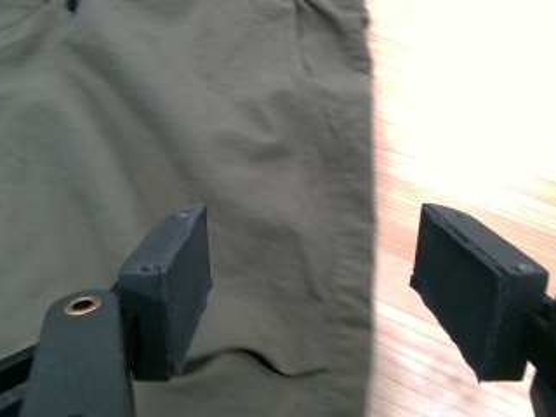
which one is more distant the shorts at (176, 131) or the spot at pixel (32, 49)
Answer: the spot at pixel (32, 49)
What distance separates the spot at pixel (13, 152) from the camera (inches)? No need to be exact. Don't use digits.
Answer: eight inches
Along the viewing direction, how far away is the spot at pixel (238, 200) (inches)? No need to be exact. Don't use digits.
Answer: seven inches
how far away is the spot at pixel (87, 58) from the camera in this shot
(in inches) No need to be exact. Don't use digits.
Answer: nine inches
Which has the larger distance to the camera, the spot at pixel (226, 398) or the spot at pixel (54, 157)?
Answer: the spot at pixel (54, 157)
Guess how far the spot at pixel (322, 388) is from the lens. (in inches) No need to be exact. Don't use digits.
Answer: five inches
